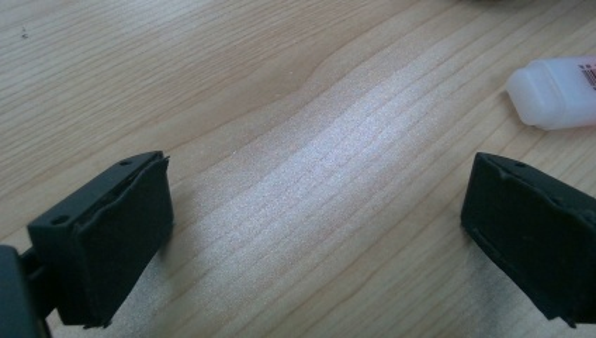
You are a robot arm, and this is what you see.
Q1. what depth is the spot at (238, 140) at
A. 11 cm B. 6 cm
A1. A

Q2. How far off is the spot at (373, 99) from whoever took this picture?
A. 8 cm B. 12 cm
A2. B

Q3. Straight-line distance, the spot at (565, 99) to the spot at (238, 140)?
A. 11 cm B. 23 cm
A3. A

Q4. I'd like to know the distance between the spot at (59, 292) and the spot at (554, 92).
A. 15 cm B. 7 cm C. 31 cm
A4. A

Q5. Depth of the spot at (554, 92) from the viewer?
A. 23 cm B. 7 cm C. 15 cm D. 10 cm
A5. D

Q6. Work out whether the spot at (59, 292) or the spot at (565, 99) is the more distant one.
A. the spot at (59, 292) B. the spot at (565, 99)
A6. B

